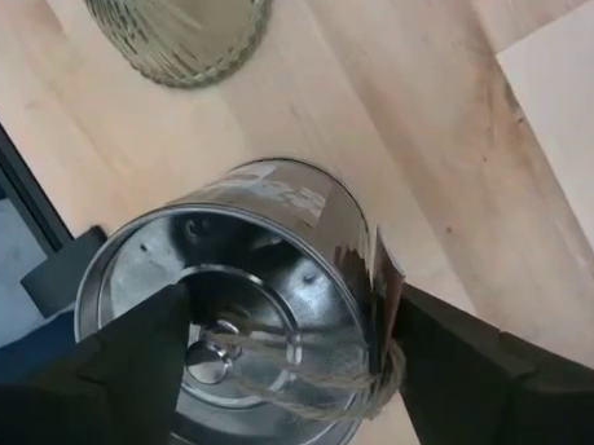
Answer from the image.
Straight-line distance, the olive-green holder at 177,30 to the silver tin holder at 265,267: 12.2 centimetres.
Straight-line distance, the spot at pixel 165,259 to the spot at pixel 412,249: 11.1 centimetres.
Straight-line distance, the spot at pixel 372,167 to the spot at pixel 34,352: 54.0 centimetres.
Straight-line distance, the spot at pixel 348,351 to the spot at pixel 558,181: 11.6 centimetres.
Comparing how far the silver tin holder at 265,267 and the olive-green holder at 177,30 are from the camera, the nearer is the silver tin holder.
